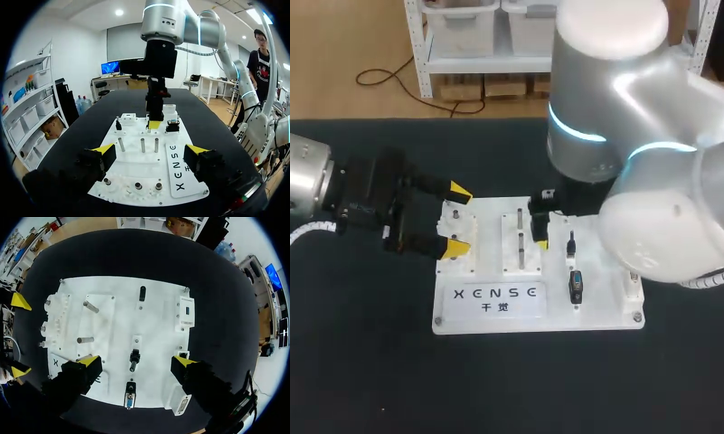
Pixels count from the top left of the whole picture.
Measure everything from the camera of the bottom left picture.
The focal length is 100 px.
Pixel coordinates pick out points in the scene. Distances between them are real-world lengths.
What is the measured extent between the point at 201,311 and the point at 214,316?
4.0cm

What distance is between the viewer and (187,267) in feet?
0.636

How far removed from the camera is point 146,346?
0.161 metres

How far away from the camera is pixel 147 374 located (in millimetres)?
156

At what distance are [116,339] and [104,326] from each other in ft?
0.099

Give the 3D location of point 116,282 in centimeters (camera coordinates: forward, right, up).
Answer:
(16.8, -5.4, 8.1)

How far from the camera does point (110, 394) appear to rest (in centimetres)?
14.5

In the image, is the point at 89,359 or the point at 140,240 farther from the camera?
the point at 140,240

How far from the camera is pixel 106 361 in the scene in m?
0.152

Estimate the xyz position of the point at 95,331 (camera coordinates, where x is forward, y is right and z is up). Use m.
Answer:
(0.152, -0.083, -0.011)

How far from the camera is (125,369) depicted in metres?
0.154

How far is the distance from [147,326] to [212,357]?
0.535 feet

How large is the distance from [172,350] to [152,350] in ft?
0.116

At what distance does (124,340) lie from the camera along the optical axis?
15.9 cm

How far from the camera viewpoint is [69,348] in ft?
0.481

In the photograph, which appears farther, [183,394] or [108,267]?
[108,267]

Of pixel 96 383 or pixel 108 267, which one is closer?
pixel 96 383

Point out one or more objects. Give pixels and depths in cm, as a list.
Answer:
- black plug [133, 359]: 11.7 cm
